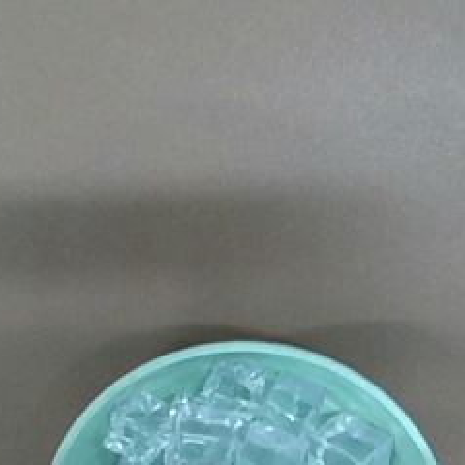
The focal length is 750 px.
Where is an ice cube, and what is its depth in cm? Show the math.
Location: (293, 402)
Edges: (268, 392), (316, 413)
Span in the image = √((316 − 268)² + (413 − 392)²) = 52 px
Real span ≈ 1.9 cm
Depth = focal length × real span / span in the image = 750 × 1.9 / 52 = 27.4 cm
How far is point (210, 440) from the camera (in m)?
0.267
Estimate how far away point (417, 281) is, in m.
0.283
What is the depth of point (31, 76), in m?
0.266
